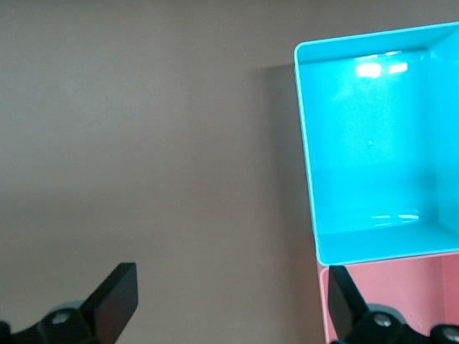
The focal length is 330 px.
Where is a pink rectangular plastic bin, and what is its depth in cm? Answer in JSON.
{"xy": [434, 289], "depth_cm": 56.2}
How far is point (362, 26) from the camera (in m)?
0.531
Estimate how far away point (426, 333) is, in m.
0.555
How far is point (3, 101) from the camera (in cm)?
55.5
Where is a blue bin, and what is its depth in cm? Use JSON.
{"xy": [386, 98], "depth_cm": 54.1}
